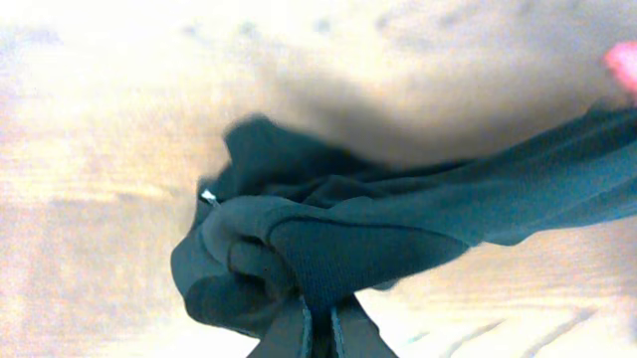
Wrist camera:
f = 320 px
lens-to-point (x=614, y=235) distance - 40.0 cm
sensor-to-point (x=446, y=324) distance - 35.5 cm
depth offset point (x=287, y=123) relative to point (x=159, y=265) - 6.8 cm
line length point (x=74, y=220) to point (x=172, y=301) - 15.5 cm
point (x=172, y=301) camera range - 35.0 cm
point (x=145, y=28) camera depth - 47.3 cm
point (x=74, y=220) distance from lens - 37.4 cm
